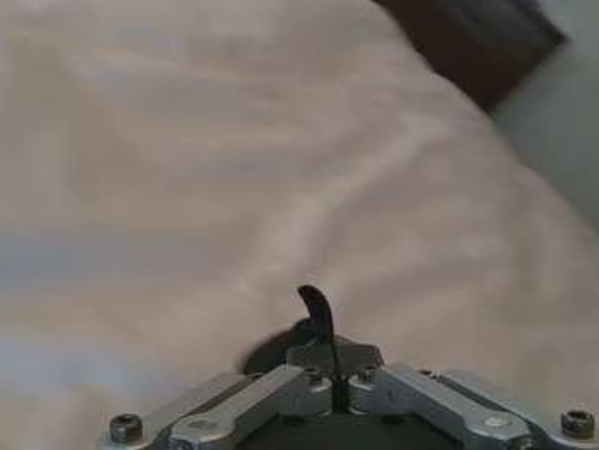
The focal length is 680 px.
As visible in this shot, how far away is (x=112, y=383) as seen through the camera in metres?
0.308

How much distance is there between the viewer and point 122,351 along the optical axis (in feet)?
1.061

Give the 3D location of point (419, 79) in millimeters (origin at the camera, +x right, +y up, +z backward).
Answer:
(226, 273, -1269)

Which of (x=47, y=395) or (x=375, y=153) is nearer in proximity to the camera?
(x=47, y=395)

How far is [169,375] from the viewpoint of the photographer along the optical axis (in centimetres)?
33.2

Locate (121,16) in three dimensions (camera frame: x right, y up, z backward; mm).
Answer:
(-144, 168, -539)

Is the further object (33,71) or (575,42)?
(575,42)

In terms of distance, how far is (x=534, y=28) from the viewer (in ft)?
9.020

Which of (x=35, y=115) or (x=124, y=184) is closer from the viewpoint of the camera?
(x=35, y=115)

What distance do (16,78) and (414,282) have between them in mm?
376

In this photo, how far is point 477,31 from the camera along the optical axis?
9.222ft

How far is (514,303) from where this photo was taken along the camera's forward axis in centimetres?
75.4

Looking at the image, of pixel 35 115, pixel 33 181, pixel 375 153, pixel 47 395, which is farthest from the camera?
pixel 375 153

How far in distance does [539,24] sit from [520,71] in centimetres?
19.7

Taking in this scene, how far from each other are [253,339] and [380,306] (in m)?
0.167

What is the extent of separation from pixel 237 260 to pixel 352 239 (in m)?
0.162

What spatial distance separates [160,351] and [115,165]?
0.419 ft

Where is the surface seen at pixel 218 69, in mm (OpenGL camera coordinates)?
(-73, 141, -613)

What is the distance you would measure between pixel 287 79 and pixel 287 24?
0.565 ft

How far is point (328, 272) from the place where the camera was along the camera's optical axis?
0.514 meters

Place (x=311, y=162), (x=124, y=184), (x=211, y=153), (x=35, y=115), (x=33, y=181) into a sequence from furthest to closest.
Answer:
(x=311, y=162), (x=211, y=153), (x=124, y=184), (x=35, y=115), (x=33, y=181)

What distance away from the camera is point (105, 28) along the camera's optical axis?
506mm

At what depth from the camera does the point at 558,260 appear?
1.038 metres
